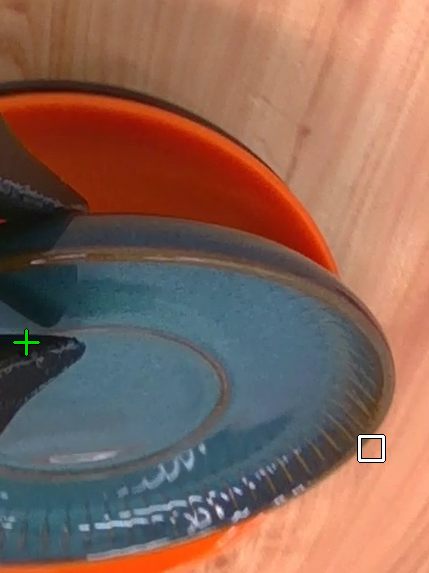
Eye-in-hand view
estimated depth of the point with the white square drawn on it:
268 mm.
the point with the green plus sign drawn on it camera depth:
114 mm.
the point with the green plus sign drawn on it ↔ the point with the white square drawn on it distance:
180 mm.
